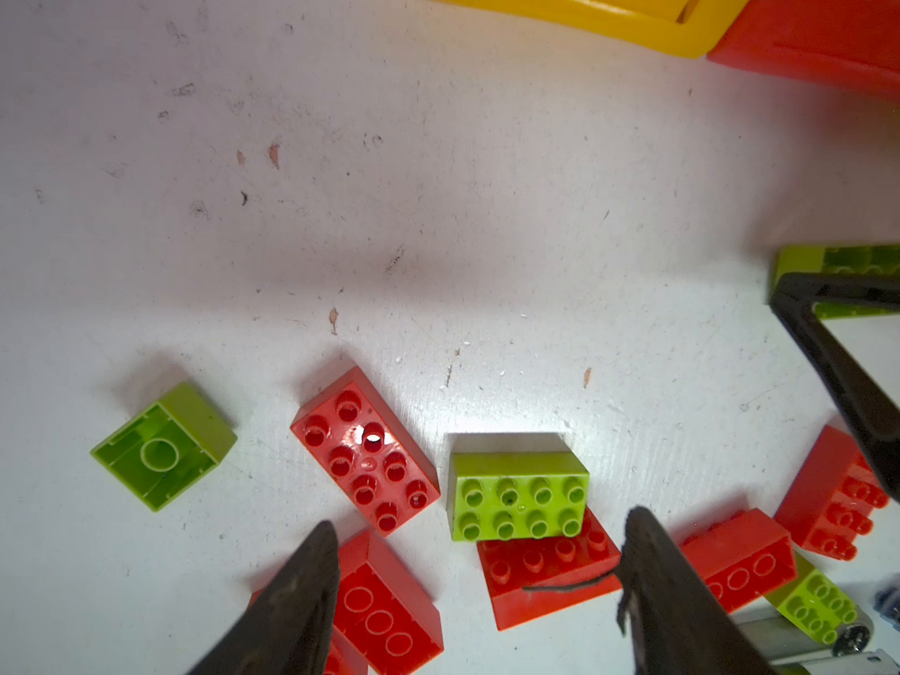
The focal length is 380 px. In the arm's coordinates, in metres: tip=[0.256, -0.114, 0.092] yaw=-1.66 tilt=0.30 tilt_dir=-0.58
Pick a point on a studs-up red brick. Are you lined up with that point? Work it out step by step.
Studs-up red brick: pixel (346, 427)
Where the gripper would land: (418, 409)
Offset right in the picture ≈ -0.030 m
Offset up in the picture ≈ 0.001 m
Picture right, in the arm's axes = (cos(yaw), sin(yaw)) = (cos(-1.66), sin(-1.66)) = (-0.089, -0.996)
Picture up, in the arm's axes = (-sin(yaw), cos(yaw)) = (0.996, -0.089)
Move = offset right × picture right + offset up × picture up = -0.030 × (-0.089, -0.996) + 0.001 × (0.996, -0.089) = (0.004, 0.030) m
Target = tip + move = (0.256, -0.114) + (0.004, 0.030) = (0.260, -0.084) m
Distance to move = √(0.004² + 0.030²) = 0.030 m
Lined up (within 0.02 m)? 0.030 ≥ 0.02, so no
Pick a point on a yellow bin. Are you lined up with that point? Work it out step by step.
Yellow bin: pixel (676, 26)
Where the gripper would land: (418, 409)
Offset right in the picture ≈ 0.084 m
Offset up in the picture ≈ 0.135 m
Picture right, in the arm's axes = (cos(yaw), sin(yaw)) = (cos(-1.66), sin(-1.66)) = (-0.089, -0.996)
Picture up, in the arm's axes = (-sin(yaw), cos(yaw)) = (0.996, -0.089)
Move = offset right × picture right + offset up × picture up = 0.084 × (-0.089, -0.996) + 0.135 × (0.996, -0.089) = (0.127, -0.096) m
Target = tip + move = (0.256, -0.114) + (0.127, -0.096) = (0.383, -0.210) m
Distance to move = √(0.127² + (-0.096)²) = 0.159 m
Lined up (within 0.02 m)? 0.159 ≥ 0.02, so no
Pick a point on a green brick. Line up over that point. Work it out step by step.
Green brick: pixel (170, 446)
Where the gripper would land: (418, 409)
Offset right in the picture ≈ -0.096 m
Offset up in the picture ≈ -0.001 m
Picture right, in the arm's axes = (cos(yaw), sin(yaw)) = (cos(-1.66), sin(-1.66)) = (-0.089, -0.996)
Picture up, in the arm's axes = (-sin(yaw), cos(yaw)) = (0.996, -0.089)
Move = offset right × picture right + offset up × picture up = -0.096 × (-0.089, -0.996) + (-0.001) × (0.996, -0.089) = (0.008, 0.096) m
Target = tip + move = (0.256, -0.114) + (0.008, 0.096) = (0.264, -0.018) m
Distance to move = √(0.008² + 0.096²) = 0.096 m
Lined up to begin with (within 0.02 m)? 0.096 ≥ 0.02, so no
